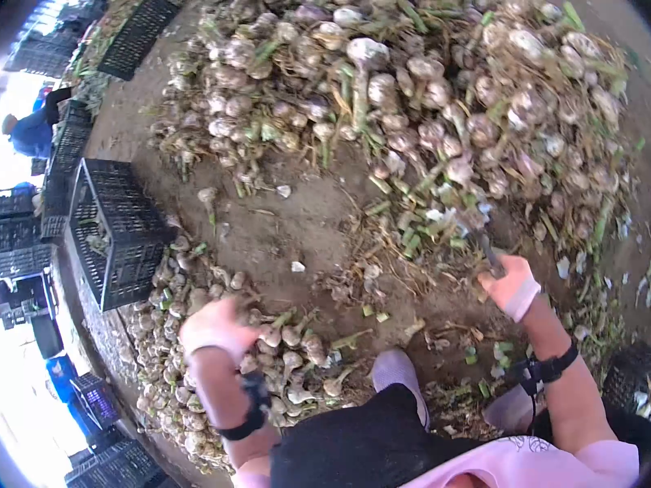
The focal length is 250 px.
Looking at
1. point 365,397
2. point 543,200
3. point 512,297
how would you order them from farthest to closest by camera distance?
1. point 365,397
2. point 543,200
3. point 512,297

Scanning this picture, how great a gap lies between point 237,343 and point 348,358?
30.4 cm

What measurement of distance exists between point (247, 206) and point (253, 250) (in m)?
0.103

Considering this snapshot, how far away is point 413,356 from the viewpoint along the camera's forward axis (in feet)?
1.521

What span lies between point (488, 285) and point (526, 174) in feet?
0.706

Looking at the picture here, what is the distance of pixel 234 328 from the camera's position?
1.031ft

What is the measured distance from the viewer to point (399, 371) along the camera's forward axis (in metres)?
0.446

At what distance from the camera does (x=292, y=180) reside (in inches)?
20.40

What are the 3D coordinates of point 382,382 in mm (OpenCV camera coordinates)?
(116, 288, 452)

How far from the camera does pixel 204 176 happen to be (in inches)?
23.70

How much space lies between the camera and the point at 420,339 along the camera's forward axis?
0.458m

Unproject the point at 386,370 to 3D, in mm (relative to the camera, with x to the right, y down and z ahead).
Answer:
(124, 261, 453)

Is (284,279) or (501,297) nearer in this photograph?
(501,297)

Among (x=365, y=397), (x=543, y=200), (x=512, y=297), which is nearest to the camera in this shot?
(x=512, y=297)

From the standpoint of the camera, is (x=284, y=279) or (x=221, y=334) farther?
(x=284, y=279)

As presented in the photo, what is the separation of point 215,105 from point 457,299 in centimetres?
59.4

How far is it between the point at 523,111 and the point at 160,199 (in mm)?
913

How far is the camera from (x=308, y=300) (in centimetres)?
52.9

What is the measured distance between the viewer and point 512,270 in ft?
0.885

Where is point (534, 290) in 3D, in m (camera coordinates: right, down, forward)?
(0.285, 0.063, 0.247)

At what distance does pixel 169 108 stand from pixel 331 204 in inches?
17.66

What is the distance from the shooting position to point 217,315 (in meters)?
0.313

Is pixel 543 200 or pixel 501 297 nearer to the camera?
pixel 501 297
